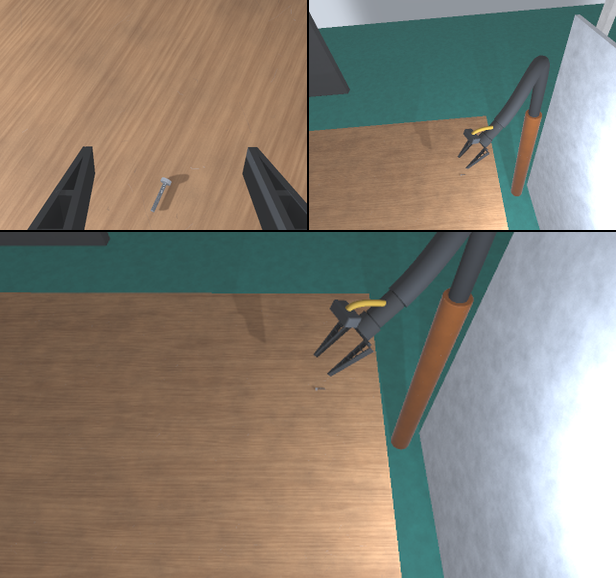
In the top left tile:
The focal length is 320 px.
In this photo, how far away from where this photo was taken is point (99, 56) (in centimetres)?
26.9

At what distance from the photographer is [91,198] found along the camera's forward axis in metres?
0.218

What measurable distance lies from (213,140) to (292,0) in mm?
157

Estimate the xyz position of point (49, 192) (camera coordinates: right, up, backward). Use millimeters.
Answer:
(-71, -53, -220)

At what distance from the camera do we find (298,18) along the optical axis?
0.930 feet

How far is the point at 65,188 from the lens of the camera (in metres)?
0.112

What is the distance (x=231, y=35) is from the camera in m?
0.277

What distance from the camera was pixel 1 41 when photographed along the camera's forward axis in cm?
27.7

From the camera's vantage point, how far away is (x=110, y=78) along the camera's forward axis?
0.852 feet

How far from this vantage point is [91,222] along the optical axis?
0.211 metres

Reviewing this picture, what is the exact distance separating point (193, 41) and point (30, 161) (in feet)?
0.527

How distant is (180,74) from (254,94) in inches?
2.36

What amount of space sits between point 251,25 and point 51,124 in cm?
18.6

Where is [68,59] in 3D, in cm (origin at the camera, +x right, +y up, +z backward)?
(-7.0, 4.6, -26.8)

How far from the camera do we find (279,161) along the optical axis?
0.749ft

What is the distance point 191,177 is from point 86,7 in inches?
7.04

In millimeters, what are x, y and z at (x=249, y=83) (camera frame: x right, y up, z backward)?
(76, 24, -256)
